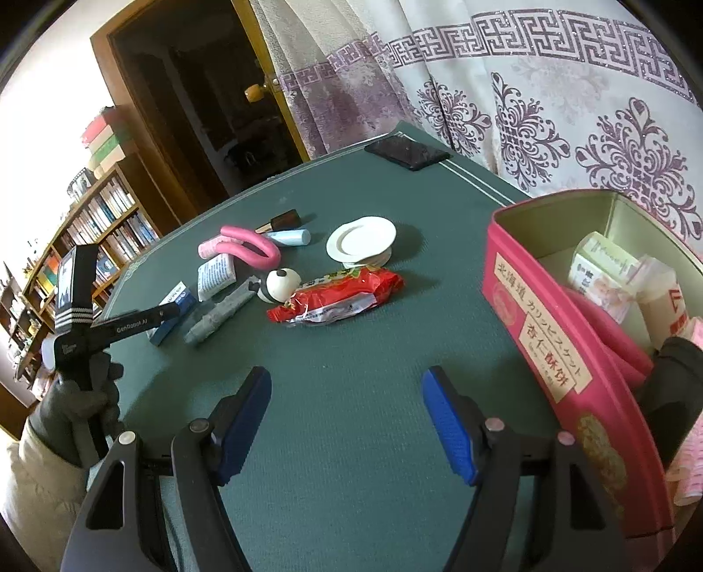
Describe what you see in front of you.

A dark green table holds a loose group of small items, including a red shiny packet, a white round dish, a pink looped object and a flat black device. A pink box filled with assorted things sits on the right, and a gloved hand holds another black gripper on the left. Behind the table are a patterned curtain, a dark doorway and shelves of books.

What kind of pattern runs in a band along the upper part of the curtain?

A geometric Greek-key pattern

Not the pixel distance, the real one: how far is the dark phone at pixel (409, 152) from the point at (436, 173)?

The distance is about 8.8 centimeters.

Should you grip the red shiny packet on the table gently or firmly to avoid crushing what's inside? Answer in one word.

Gently

